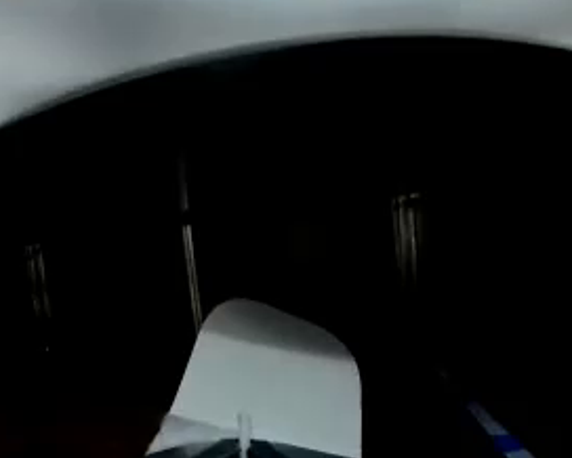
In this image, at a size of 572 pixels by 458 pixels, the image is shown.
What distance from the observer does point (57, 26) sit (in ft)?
0.308

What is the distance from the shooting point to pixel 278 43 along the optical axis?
9.2 centimetres

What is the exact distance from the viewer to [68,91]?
0.093 metres

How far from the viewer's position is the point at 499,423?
23.4 centimetres

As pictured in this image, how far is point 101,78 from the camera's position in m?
0.093

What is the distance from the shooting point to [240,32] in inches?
3.58

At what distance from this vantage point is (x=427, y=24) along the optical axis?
0.292 ft

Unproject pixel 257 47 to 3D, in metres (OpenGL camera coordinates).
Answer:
(-0.008, 0.055, -0.092)

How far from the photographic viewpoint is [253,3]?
0.091 m

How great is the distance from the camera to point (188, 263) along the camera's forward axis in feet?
1.739
